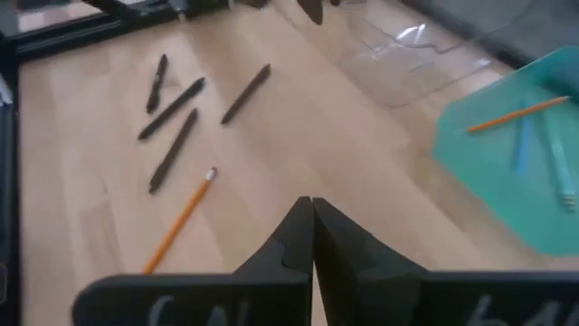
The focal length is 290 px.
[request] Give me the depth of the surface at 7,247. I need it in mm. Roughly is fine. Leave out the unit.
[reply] 324
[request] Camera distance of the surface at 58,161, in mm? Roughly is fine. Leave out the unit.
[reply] 403
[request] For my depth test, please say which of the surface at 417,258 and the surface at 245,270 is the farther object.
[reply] surface at 417,258
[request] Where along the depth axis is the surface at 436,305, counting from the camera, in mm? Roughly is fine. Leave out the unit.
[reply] 35
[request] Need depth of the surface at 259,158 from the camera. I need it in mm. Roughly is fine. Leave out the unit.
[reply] 390
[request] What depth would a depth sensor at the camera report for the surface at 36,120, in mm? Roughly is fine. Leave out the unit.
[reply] 456
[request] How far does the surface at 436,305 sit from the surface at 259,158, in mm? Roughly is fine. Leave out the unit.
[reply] 361
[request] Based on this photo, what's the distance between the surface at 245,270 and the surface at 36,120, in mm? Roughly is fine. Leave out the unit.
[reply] 564
